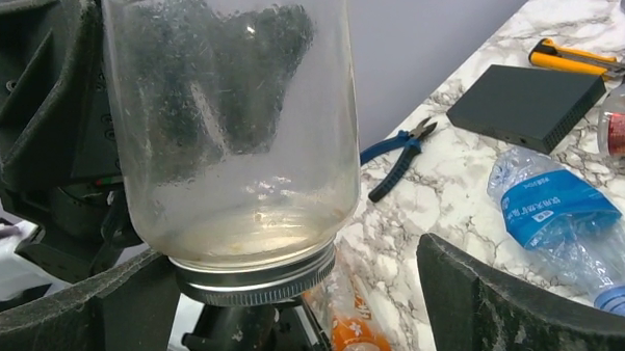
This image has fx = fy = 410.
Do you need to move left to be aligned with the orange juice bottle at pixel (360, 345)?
Nope
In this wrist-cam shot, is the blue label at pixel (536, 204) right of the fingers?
Yep
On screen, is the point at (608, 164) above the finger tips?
Yep
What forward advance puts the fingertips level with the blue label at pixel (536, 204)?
Roughly 15.4 cm
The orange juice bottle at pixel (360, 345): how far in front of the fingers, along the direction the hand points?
Roughly 5.8 cm
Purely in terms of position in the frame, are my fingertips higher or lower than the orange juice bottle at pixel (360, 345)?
Higher
